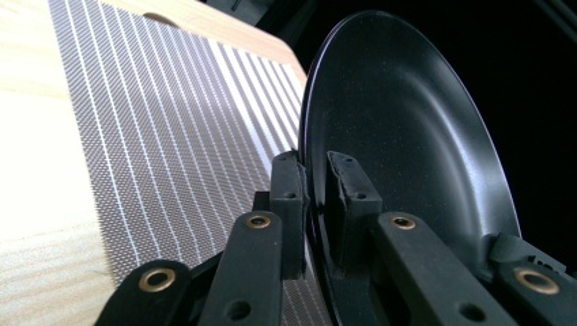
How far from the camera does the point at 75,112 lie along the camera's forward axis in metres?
0.190

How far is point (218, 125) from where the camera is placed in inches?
10.94

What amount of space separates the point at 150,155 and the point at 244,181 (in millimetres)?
82

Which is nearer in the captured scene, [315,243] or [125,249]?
[315,243]

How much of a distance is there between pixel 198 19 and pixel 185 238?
27.3 cm

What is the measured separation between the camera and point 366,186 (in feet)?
0.275

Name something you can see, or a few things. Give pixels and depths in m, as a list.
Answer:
- plate [408, 128]: 0.211 m
- placemat [169, 122]: 0.239 m

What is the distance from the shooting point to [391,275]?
0.197ft

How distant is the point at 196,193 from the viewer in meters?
0.221

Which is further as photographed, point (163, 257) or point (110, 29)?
point (110, 29)

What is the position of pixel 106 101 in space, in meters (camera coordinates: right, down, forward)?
(-0.130, -0.044, 0.210)

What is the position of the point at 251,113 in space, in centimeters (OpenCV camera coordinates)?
(-4.1, -5.5, 32.5)

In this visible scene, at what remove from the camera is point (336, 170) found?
0.310ft

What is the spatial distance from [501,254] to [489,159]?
7.2 cm

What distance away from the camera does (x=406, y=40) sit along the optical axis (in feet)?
0.685

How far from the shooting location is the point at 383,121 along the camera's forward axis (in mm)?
197

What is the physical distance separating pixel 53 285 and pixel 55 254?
15 mm

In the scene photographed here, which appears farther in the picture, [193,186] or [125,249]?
[193,186]
